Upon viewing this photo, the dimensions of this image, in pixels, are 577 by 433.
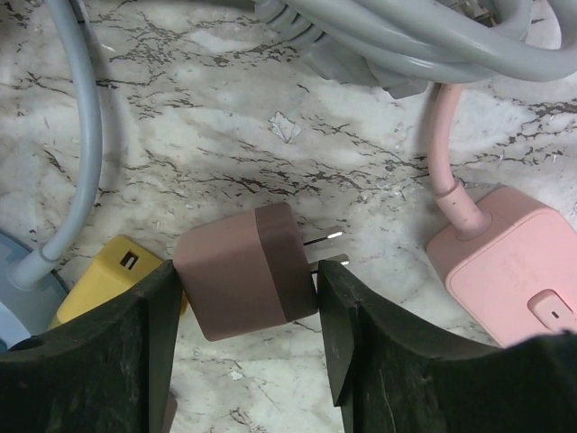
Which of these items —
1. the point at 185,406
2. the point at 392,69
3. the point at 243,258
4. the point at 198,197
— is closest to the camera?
the point at 392,69

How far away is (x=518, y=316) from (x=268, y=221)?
3.82 inches

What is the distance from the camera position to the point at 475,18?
10.5 cm

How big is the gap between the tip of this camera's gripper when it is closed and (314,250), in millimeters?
30

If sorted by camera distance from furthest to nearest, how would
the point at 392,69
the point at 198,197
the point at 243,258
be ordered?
the point at 198,197
the point at 243,258
the point at 392,69

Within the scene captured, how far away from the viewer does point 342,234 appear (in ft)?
0.53

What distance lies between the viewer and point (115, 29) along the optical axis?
12.9 cm

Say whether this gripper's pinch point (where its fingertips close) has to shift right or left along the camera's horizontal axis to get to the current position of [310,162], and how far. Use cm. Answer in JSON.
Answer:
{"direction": "right", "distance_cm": 2.2}

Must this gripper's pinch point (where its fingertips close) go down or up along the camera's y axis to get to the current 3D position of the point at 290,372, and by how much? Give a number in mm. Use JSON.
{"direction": "down", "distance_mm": 57}

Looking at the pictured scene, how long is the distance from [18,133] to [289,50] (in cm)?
10.6

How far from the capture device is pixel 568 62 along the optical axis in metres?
0.09

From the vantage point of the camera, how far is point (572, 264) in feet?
0.45

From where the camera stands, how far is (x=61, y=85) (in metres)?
0.14

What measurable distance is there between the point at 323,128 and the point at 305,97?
13 millimetres

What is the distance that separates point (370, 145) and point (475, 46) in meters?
0.07

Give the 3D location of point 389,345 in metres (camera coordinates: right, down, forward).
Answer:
(0.018, 0.023, 0.071)

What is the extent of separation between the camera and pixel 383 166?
15.0cm

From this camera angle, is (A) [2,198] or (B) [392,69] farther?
(A) [2,198]

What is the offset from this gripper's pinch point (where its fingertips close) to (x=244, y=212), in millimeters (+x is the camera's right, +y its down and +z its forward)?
(-3, -21, -2)

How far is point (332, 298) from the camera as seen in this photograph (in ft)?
0.39

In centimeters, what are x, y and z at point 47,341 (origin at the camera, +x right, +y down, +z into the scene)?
(-4.6, 2.4, 7.2)

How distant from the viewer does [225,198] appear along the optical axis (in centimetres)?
15.4

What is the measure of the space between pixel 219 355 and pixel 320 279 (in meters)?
0.08

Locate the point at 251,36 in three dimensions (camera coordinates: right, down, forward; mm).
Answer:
(-13, -61, 131)

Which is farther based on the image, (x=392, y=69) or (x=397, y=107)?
(x=397, y=107)

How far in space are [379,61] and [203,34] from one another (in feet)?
0.22
